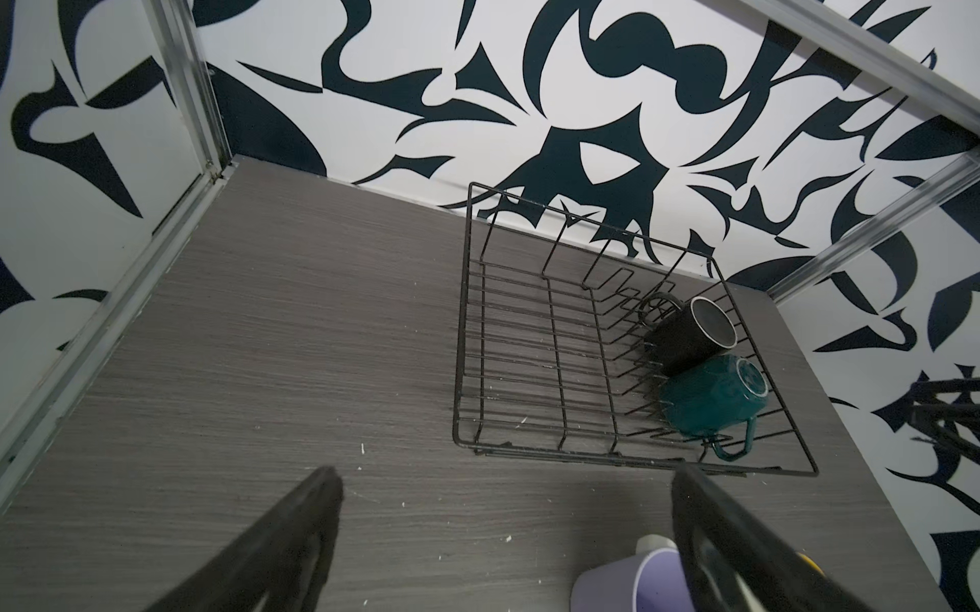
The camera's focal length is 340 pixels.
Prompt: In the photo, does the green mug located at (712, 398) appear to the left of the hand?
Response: No.

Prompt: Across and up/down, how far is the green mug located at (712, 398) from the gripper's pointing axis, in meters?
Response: Go 0.267 meters right and 0.214 meters down.

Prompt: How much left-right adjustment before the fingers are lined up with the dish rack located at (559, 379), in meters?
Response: 0.084 meters right, more or less.

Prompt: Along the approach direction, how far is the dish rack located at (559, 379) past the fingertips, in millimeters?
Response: It's 313 millimeters.

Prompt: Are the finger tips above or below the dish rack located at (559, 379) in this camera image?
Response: The finger tips appear below the dish rack located at (559, 379) in the camera image.

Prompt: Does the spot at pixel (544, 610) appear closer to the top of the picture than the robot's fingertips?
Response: No.

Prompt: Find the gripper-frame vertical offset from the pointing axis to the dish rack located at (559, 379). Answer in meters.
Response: It's 0.226 meters down in the gripper's frame.

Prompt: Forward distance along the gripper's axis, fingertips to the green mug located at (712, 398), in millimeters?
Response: Roughly 264 millimeters ahead of the tips.

